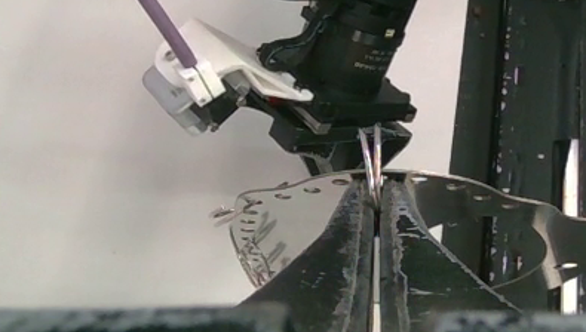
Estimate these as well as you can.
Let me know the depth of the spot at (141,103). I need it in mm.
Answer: 537 mm
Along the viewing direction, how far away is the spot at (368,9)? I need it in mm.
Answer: 310 mm
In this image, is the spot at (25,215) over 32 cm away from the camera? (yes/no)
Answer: Yes
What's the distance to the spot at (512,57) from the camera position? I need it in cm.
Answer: 49.2 cm
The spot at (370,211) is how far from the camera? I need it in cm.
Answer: 12.4 cm
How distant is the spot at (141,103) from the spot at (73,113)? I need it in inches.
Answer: 2.2 in
